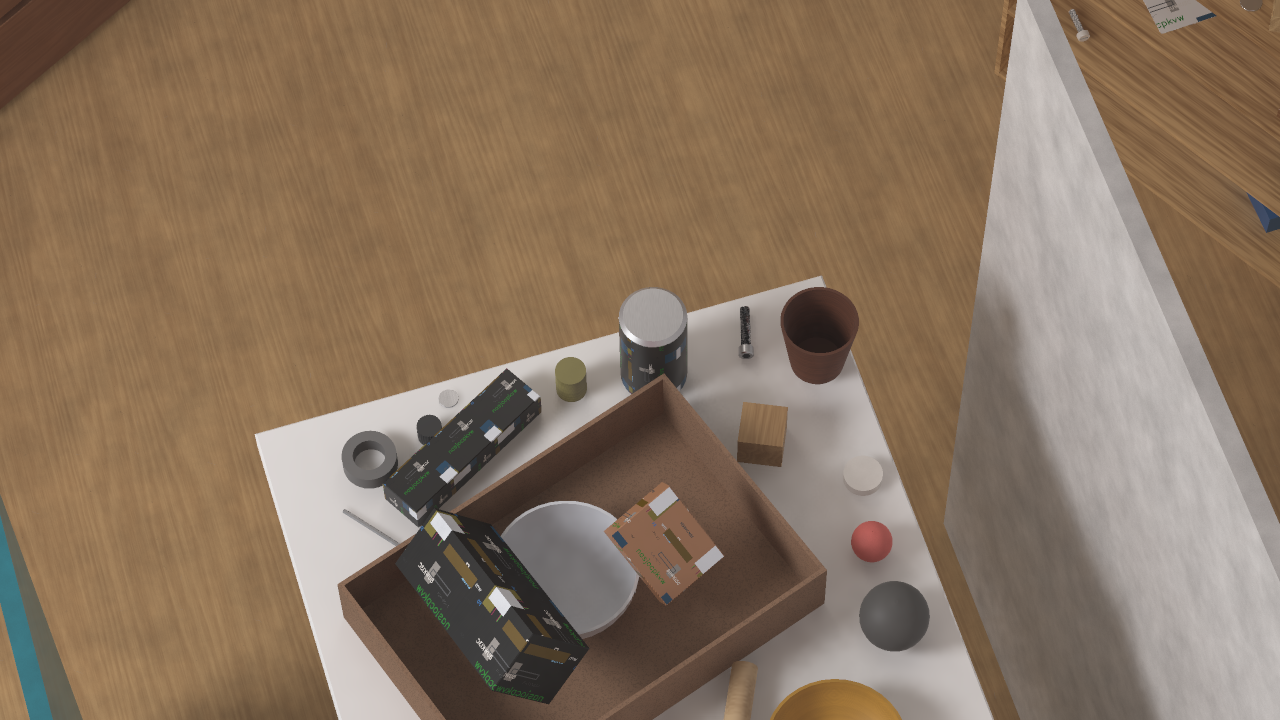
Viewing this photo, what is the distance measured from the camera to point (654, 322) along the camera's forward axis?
3580mm

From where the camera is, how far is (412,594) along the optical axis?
3.578 meters

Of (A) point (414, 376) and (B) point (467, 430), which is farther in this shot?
(A) point (414, 376)

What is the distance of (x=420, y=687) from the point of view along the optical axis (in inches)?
135.98

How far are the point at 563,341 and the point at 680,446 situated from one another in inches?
34.72

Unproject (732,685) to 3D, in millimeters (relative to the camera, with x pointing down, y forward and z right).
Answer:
(306, 3509, 87)

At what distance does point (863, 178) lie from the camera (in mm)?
4620

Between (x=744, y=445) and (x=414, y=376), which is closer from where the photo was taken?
(x=744, y=445)

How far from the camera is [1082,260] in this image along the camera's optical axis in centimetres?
344.9

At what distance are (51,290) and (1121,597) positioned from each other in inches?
60.10

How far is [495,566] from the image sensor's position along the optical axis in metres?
3.449

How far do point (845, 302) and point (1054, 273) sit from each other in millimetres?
212

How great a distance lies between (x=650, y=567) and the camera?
3.496 metres

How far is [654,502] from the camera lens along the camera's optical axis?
11.451 ft

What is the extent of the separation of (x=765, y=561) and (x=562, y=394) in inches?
10.46

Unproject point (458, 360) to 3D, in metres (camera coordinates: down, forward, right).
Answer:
(0.001, 4.505, -0.219)

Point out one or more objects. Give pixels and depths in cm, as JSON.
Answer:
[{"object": "cap", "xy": [427, 428], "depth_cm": 364.2}]

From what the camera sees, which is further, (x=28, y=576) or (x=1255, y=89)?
(x=1255, y=89)
